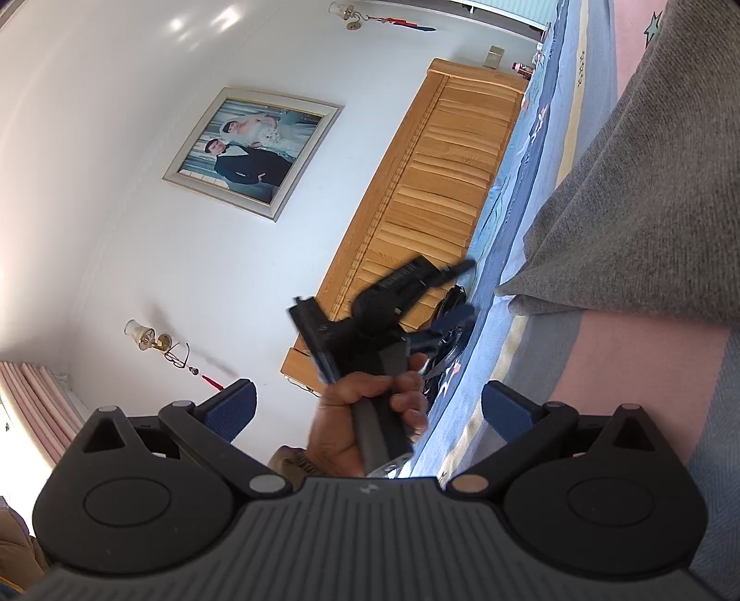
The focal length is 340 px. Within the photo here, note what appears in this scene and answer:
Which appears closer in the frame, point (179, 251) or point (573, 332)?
point (573, 332)

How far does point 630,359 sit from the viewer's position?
120 millimetres

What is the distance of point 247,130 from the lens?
181.5cm

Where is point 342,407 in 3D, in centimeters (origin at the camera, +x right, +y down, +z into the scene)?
(-2.4, 9.0, 27.9)

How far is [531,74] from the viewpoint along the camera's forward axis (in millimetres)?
1445

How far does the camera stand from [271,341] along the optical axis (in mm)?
1612

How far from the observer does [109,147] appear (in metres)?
1.531

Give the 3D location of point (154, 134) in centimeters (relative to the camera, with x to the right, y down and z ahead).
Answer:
(-148.6, -114.0, 181.9)

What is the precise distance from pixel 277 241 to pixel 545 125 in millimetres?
1370

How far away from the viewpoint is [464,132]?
1451 millimetres

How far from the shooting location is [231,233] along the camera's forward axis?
1.712 meters

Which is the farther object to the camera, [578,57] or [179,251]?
[179,251]

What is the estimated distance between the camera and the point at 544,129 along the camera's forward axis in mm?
587

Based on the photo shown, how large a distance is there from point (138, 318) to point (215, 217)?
762 mm

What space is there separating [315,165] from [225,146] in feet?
2.051

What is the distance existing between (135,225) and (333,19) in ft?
6.687

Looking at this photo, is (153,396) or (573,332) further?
(153,396)
